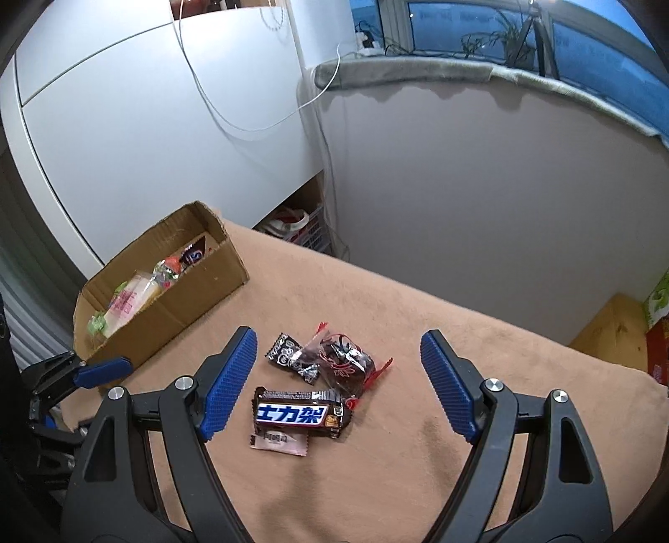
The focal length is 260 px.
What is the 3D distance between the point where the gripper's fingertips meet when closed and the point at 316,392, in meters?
0.094

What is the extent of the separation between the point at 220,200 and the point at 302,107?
35.8cm

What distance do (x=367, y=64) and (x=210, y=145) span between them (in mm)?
416

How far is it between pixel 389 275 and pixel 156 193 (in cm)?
82.2

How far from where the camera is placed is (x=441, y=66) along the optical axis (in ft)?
1.311

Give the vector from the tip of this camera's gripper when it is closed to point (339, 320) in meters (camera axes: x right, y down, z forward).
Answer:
(0.003, 0.019, 0.126)

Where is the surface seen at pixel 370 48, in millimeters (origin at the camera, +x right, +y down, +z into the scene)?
(128, -784, 677)

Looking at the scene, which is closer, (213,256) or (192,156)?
(213,256)

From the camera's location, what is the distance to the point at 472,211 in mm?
616

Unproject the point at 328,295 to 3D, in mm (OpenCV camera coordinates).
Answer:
(-7, 33, 279)

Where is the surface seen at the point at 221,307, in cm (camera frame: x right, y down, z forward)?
(-13.7, 5.1, 28.8)

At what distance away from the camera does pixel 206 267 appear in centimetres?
25.9

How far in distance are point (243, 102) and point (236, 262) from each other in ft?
1.409

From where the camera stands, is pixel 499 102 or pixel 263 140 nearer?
pixel 499 102

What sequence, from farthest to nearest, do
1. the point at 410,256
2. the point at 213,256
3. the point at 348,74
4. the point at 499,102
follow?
the point at 410,256
the point at 348,74
the point at 499,102
the point at 213,256

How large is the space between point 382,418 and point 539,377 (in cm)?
15.5

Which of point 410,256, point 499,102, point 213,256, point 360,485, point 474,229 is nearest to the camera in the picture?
point 360,485

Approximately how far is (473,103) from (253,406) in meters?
0.666

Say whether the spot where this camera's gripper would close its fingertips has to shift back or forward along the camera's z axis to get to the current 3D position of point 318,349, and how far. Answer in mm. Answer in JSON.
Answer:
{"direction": "forward", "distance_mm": 71}

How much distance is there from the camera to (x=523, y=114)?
0.382 metres

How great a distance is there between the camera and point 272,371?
8.89 inches

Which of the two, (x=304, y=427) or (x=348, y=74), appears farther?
(x=348, y=74)

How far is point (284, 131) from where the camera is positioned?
0.624 meters

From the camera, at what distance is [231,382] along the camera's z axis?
0.081m

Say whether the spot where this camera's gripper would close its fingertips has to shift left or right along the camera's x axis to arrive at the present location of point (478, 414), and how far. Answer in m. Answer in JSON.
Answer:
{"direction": "right", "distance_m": 0.042}

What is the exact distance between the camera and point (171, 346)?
0.257 m

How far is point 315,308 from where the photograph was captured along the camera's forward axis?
0.270 metres
